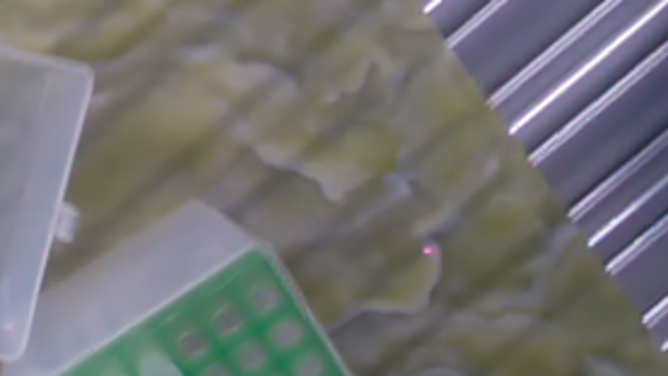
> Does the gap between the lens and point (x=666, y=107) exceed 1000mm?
Nope
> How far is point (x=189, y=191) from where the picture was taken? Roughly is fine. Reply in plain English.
Measured from the camera, point (x=189, y=191) is 542mm away.
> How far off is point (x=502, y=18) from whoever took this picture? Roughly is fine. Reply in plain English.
Point (x=502, y=18) is at a depth of 581mm.
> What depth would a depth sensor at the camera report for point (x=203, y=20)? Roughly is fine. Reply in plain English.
In this image, the depth of point (x=203, y=20) is roughly 529mm.
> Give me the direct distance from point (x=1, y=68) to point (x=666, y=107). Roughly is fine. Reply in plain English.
From point (x=1, y=68) to point (x=666, y=107) it is 353mm.
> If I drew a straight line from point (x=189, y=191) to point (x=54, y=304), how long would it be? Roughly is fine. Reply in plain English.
The straight-line distance between point (x=189, y=191) and point (x=54, y=304) is 90mm.
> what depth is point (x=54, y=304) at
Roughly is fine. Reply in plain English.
In this image, the depth of point (x=54, y=304) is roughly 500mm.
